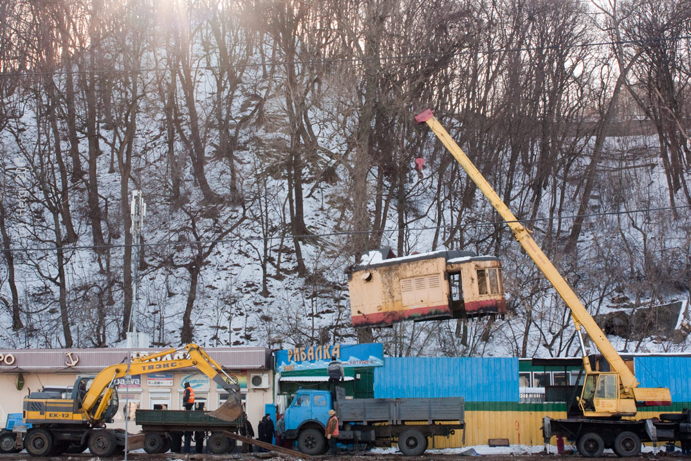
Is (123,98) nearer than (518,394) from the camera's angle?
No

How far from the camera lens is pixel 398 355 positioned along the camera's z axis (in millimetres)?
33375

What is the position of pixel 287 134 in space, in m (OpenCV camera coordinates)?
(-3.09, -5.17, 35.94)

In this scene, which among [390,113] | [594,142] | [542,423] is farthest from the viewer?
[594,142]

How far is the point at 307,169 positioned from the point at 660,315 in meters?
24.0

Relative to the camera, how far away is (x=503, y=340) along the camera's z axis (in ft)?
114

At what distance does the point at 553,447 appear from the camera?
940 inches

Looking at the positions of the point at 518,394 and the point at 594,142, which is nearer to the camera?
the point at 518,394

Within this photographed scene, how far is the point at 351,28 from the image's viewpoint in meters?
36.2

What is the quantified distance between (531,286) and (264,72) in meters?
24.8

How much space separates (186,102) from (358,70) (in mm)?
16564

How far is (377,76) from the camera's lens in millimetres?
32750

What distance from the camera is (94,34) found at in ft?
133

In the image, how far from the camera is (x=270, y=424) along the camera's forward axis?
23.4 meters

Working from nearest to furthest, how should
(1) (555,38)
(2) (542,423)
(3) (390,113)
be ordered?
(2) (542,423), (3) (390,113), (1) (555,38)

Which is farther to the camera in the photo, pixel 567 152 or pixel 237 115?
pixel 237 115

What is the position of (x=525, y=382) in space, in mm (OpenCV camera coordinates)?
(6775, 5712, 25109)

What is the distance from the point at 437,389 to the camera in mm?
24891

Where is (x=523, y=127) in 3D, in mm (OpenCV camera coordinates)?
(10971, -6329, 41250)

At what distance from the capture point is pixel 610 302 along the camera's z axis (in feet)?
119

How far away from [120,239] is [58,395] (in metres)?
21.4

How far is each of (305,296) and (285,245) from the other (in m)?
4.91

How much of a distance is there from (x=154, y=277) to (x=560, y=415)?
79.6 ft
